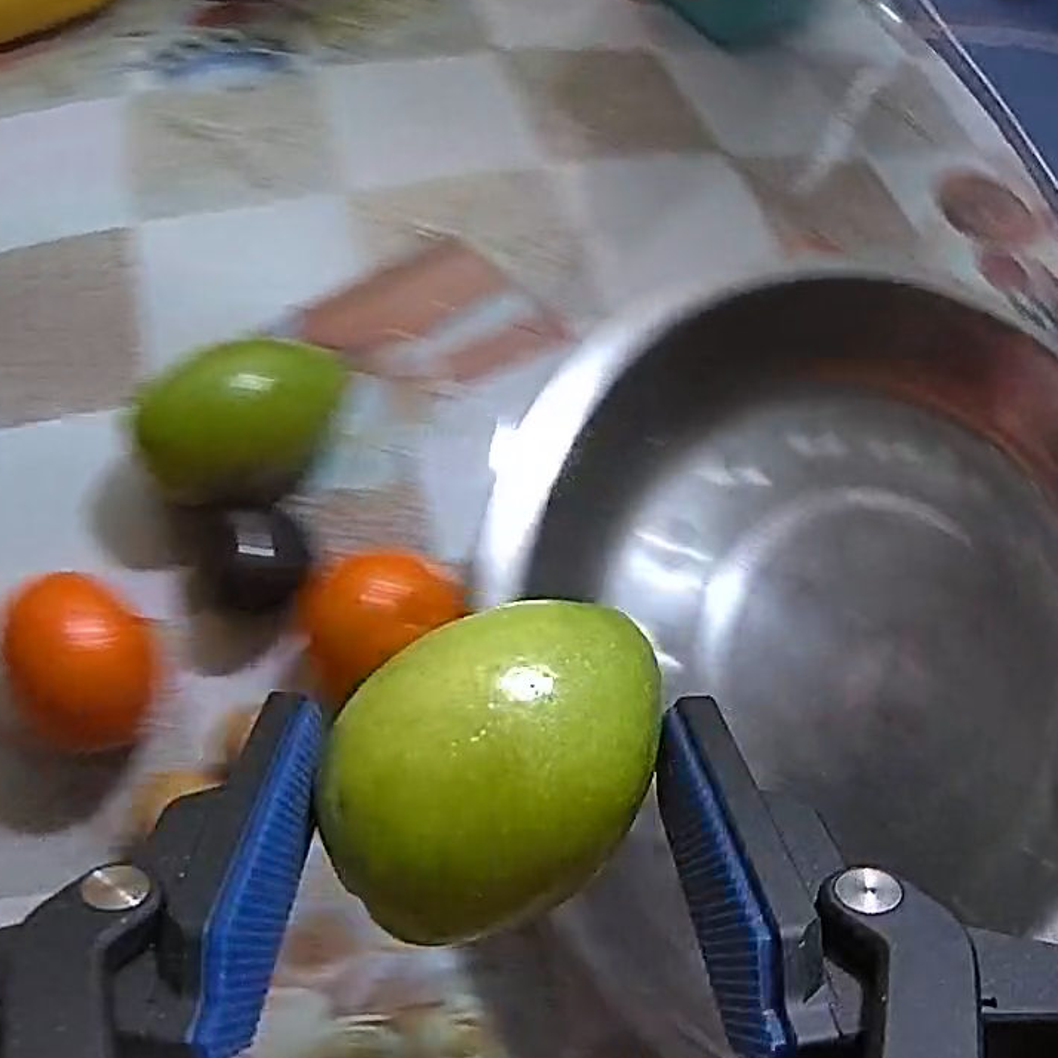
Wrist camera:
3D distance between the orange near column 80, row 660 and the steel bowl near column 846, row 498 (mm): 207
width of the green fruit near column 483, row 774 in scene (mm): 44
